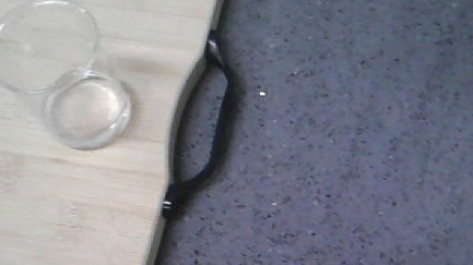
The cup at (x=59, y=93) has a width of 46 millimeters.
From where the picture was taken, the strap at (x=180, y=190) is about 274 millimeters away.
